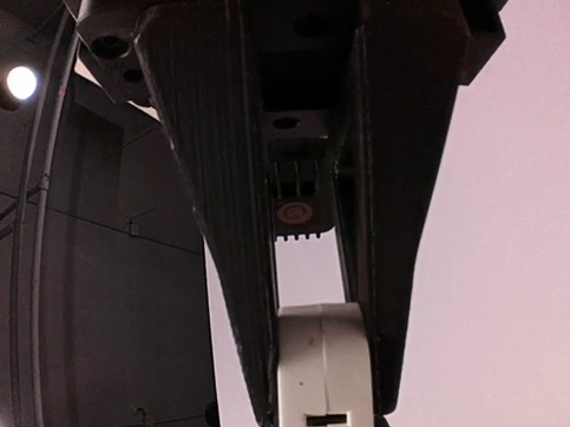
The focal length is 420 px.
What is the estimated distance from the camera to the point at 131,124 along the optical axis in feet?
11.167

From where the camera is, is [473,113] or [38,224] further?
[38,224]

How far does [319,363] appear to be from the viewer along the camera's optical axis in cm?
6.8

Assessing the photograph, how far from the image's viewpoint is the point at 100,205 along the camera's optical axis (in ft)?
10.124

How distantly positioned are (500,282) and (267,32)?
622mm

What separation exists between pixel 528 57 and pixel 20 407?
3.315 meters

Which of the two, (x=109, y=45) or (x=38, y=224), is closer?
(x=109, y=45)

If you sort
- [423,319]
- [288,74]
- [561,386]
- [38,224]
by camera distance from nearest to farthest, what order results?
1. [288,74]
2. [561,386]
3. [423,319]
4. [38,224]

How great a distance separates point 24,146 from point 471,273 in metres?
3.315

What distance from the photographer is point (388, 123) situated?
0.201 feet

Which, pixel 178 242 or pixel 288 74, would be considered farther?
pixel 178 242

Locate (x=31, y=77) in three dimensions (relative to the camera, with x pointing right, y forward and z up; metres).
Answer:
(-2.141, 2.940, 1.140)

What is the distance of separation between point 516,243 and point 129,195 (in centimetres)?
313.8

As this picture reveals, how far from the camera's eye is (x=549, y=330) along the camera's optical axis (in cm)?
51.5

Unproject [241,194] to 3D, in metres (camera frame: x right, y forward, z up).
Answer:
(-0.007, 0.065, 0.003)

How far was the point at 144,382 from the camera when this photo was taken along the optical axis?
9.516 ft

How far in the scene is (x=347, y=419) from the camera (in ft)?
0.209

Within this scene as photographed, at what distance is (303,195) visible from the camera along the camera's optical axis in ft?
0.554

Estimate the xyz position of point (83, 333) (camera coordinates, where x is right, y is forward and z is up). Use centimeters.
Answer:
(-149.3, 274.0, -85.8)

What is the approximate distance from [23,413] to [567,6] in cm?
346.4

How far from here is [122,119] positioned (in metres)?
3.349

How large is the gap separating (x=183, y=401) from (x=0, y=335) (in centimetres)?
150.7

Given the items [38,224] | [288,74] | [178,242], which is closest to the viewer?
[288,74]
